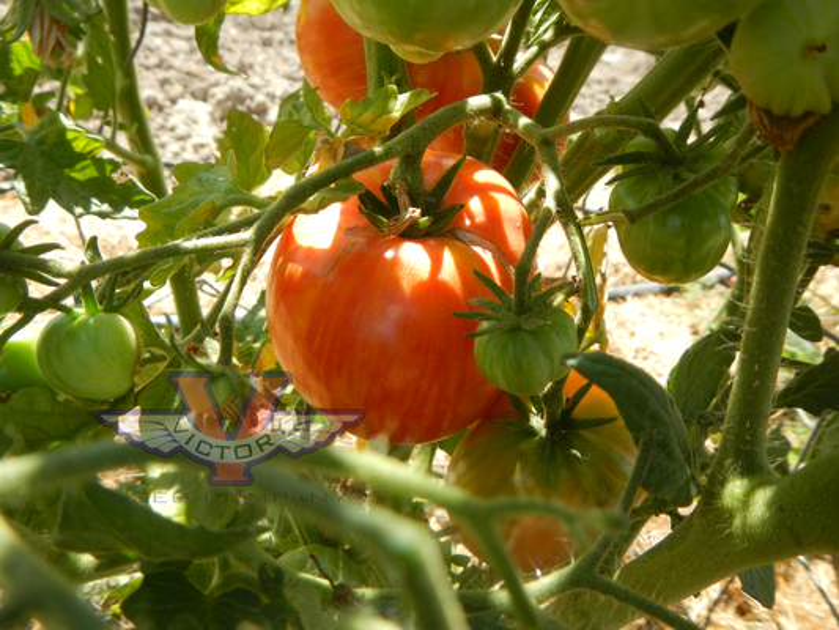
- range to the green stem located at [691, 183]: 399 mm
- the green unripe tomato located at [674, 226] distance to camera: 422 mm
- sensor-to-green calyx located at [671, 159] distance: 430 mm
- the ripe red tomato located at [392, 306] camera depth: 425 mm
